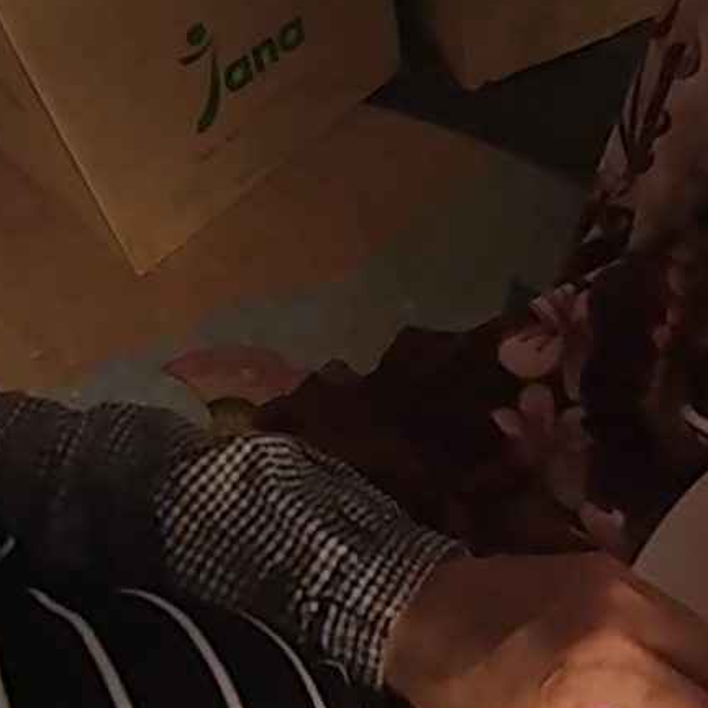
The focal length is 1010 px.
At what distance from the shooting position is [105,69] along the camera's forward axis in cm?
122.6

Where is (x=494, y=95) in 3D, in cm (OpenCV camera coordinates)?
(23.3, -43.0, 161.4)

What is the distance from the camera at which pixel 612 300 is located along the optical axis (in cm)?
56.8

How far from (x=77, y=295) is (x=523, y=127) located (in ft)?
2.44

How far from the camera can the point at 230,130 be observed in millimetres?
1374

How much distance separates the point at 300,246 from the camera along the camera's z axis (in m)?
1.54

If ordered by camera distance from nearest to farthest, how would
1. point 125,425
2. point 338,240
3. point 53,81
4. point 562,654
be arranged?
point 562,654, point 125,425, point 53,81, point 338,240

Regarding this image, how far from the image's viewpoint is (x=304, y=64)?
1.41 m

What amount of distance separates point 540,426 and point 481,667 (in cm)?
23.9

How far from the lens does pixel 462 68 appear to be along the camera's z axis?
1.58 meters

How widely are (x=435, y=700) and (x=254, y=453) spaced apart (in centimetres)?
10.2

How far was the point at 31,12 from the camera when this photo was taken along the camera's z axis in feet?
3.65

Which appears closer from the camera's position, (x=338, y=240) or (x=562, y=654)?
(x=562, y=654)

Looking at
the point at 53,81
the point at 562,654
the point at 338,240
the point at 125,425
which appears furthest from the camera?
the point at 338,240

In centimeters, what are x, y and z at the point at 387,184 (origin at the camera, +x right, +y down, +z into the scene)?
(5.5, -27.5, 159.2)

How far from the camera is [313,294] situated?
1.52 meters

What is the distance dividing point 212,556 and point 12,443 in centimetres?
10.2

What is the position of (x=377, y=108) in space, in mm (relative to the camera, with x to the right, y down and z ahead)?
(39, -404, 1612)

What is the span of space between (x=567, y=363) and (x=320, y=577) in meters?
0.25

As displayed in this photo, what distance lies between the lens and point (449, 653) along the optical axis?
338 mm

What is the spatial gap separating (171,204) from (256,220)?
177 mm

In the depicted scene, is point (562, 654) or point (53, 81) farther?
point (53, 81)
